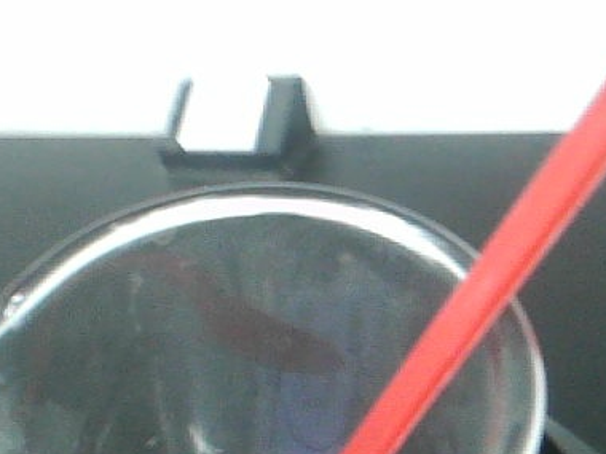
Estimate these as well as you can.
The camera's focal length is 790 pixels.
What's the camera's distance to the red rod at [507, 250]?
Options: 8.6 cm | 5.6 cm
8.6 cm
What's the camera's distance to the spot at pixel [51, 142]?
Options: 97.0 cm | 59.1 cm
97.0 cm
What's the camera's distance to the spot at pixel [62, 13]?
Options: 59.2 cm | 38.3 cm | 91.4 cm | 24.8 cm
91.4 cm
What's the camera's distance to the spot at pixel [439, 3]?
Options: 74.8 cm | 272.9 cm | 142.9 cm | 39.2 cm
74.8 cm
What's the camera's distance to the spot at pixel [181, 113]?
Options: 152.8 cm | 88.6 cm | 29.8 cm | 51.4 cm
88.6 cm
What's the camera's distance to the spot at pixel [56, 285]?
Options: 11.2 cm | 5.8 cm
11.2 cm
